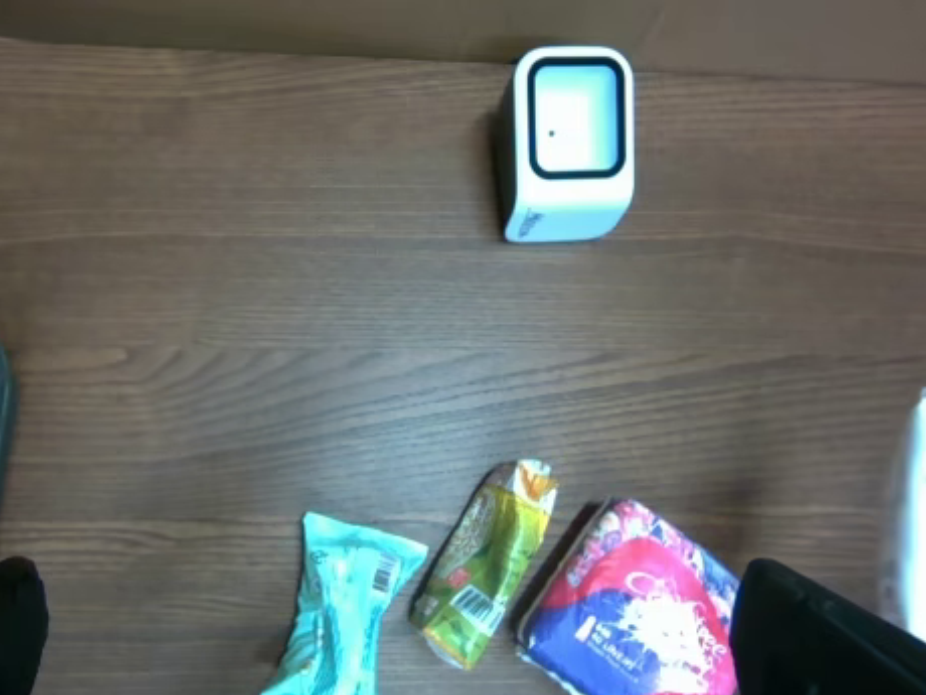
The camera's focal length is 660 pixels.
<question>Tell me how far into the scene the teal packet at pixel (363, 563) sits, measured from the camera.</question>
<answer>43.1 centimeters</answer>
<question>Whats the length of the green packet at pixel (492, 544)</question>
<answer>13.7 centimeters</answer>
<question>What distance is the green packet at pixel (492, 544) from the camera at?</question>
<answer>42.3 centimeters</answer>
